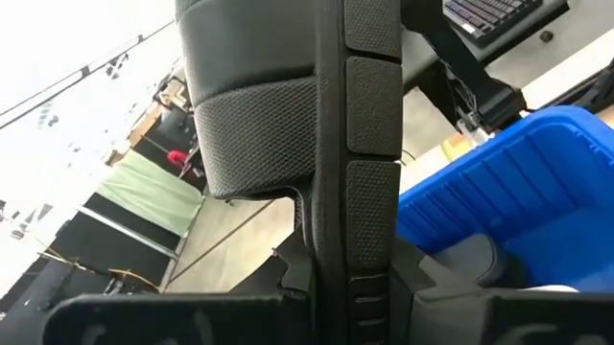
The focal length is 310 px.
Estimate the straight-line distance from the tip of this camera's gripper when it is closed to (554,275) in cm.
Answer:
52.2

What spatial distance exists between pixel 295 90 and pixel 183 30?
35 mm

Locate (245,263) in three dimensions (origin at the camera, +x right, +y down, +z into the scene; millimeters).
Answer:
(-704, 955, 3386)

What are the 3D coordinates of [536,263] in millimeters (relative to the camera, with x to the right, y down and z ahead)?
(363, 140, 491)

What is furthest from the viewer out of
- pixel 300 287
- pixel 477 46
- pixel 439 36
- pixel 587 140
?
pixel 477 46

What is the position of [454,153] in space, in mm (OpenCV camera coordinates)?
(360, -54, 771)

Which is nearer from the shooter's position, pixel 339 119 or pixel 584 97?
pixel 339 119

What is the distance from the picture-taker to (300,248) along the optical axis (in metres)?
0.078

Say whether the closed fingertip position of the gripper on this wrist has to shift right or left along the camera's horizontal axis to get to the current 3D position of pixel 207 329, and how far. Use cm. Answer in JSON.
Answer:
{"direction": "left", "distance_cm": 2.2}

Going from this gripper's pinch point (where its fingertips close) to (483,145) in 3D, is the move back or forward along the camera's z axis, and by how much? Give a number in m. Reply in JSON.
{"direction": "forward", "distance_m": 0.347}

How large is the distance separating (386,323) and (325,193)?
0.035m

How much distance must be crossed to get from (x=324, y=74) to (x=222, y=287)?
147.29 inches

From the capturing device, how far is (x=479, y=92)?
21.73 inches

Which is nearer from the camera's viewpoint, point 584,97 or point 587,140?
point 587,140

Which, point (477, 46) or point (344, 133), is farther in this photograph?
point (477, 46)

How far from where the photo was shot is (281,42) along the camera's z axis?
0.236 feet

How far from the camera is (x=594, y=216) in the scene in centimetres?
46.6

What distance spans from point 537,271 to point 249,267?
119.98 inches

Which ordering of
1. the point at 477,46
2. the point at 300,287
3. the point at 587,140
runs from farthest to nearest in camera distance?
the point at 477,46
the point at 587,140
the point at 300,287

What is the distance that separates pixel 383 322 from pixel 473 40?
3.191 feet

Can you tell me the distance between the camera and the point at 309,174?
7.4 centimetres

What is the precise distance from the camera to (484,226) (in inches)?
20.78

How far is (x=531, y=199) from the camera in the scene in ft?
1.587

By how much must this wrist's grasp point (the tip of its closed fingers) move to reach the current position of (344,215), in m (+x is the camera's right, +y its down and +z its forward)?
(-0.002, -0.010, -0.037)

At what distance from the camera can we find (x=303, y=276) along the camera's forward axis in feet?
0.210

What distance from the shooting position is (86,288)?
2751 millimetres

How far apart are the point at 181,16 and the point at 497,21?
3.125 feet
